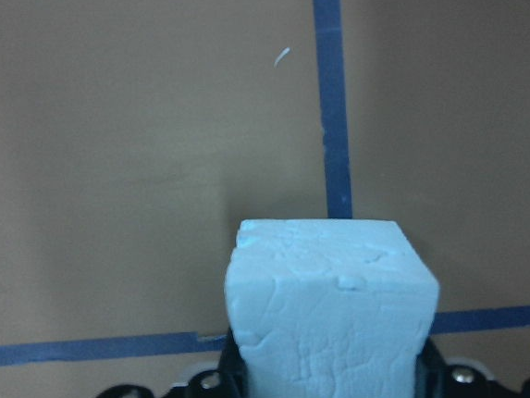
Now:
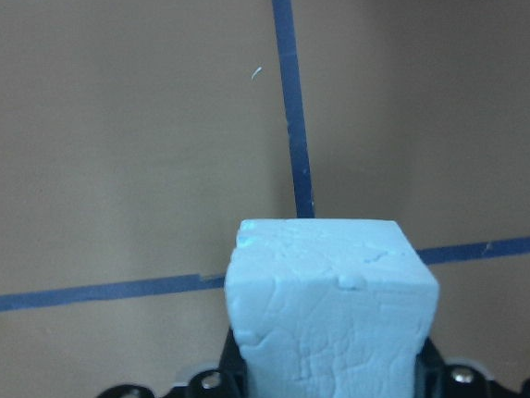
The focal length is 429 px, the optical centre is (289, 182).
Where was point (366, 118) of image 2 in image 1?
[436, 127]
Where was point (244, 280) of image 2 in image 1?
moved
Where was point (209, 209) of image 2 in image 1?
[210, 247]
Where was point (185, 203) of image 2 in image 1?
[177, 238]
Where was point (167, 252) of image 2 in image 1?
[154, 302]
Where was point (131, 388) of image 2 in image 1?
on the gripper
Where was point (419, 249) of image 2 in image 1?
[496, 306]
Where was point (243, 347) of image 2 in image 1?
moved
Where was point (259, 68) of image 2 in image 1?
[288, 48]
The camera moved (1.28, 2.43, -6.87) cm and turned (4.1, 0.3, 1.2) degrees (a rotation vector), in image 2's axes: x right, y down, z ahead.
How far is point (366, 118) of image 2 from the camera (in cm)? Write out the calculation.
Match in image 1: (436, 127)
Lens distortion: small
Without the rotation = (436, 127) rotated by (-4.1, -0.3, -1.2) degrees = (432, 155)
Disparity in x = 432 - 366 = 66 px
Pixels from centre = 432 - 289 = 143 px
Depth = (focal length * move right - pixels from centre * move ahead) / disparity = (429 * 1.28 - 143 * (-6.87)) / 66 = (549.12 - (-982.41)) / 66 = 1531.53 / 66 = 23.2 cm
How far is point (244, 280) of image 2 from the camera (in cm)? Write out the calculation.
Match in image 1: it moved, so can't triangulate
Estimated depth ≈ 12.4 cm
